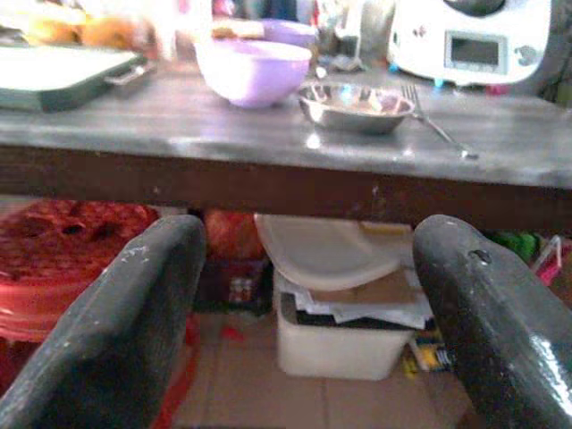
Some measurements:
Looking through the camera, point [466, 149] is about 38.6 cm away.
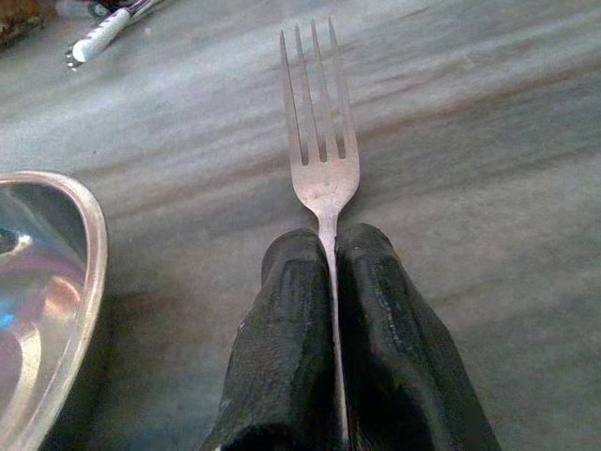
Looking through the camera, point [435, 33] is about 16.6 cm away.
